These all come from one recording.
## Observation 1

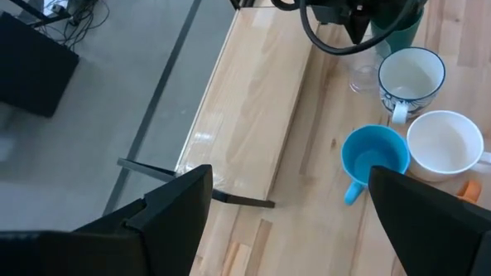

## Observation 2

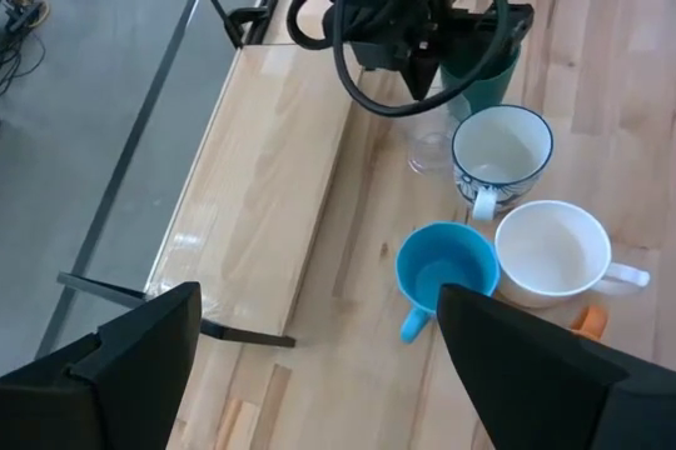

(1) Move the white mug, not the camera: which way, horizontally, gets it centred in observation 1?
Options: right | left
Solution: left
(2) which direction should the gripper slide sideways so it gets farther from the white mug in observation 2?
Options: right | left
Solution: left
